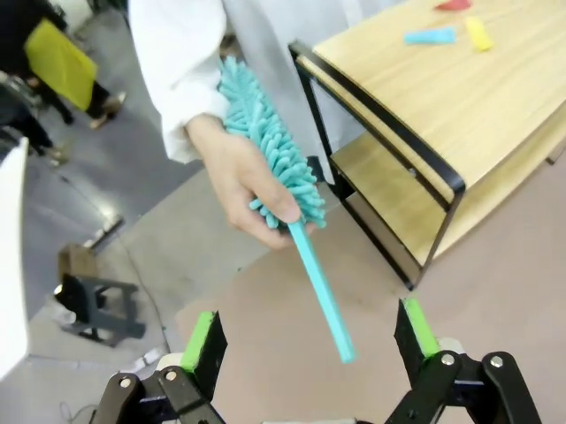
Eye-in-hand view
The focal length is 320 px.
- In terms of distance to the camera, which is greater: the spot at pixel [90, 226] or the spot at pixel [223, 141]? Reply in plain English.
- My answer is the spot at pixel [90, 226].
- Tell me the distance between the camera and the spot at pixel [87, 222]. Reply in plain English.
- 6.7 feet or so.
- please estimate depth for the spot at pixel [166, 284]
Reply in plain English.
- Roughly 5.7 feet from the viewpoint.
